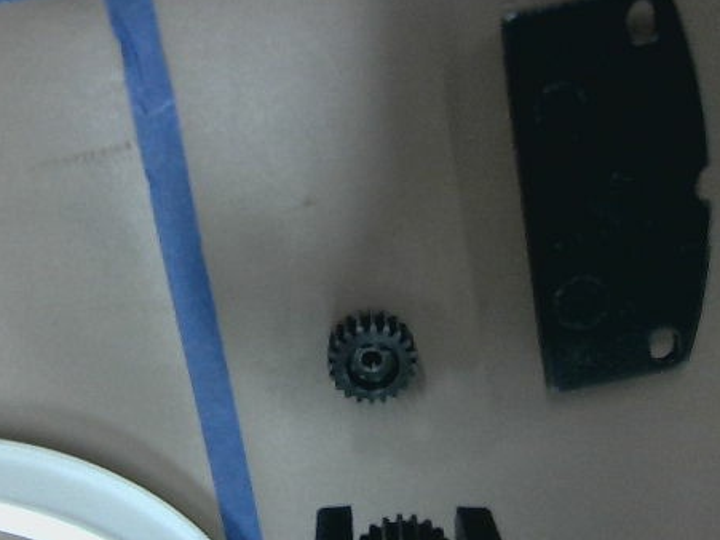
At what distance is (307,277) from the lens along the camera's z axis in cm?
17.9

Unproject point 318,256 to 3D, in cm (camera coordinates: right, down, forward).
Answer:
(-1.0, -0.3, 17.7)

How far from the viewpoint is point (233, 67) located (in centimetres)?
16.3

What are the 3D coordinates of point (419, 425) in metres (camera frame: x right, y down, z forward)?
(0.015, 0.041, 0.194)

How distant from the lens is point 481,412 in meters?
0.193

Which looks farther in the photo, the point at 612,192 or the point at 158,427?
the point at 158,427

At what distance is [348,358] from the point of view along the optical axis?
0.178m

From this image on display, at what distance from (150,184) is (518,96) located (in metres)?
0.084

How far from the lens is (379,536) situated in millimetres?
150

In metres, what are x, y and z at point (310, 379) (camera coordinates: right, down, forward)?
(-0.013, 0.028, 0.188)

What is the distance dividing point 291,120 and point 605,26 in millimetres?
70

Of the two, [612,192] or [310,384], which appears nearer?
[612,192]

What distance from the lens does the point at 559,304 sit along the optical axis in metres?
0.173

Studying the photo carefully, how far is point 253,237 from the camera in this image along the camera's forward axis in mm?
175

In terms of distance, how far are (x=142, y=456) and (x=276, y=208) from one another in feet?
0.252

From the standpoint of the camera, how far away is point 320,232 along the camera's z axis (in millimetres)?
176

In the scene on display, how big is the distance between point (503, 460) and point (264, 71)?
0.386 ft

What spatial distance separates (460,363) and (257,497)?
0.066 m

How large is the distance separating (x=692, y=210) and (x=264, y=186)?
9.7cm

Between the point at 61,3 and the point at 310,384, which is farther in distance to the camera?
the point at 310,384

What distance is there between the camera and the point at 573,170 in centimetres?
16.3
